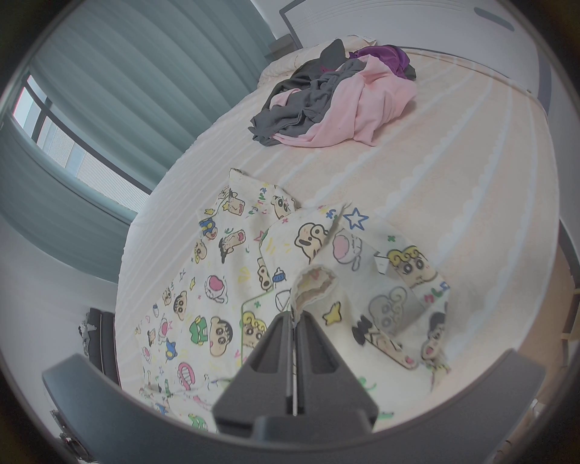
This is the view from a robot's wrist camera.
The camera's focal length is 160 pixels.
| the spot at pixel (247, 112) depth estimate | 57.4 cm |
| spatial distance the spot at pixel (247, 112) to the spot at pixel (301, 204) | 63.3 cm |
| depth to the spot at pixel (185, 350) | 19.6 cm |
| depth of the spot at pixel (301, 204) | 21.9 cm |
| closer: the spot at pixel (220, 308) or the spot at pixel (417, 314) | the spot at pixel (417, 314) |
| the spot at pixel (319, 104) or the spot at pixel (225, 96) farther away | the spot at pixel (225, 96) |
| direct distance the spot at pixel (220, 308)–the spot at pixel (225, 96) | 153.0 cm |
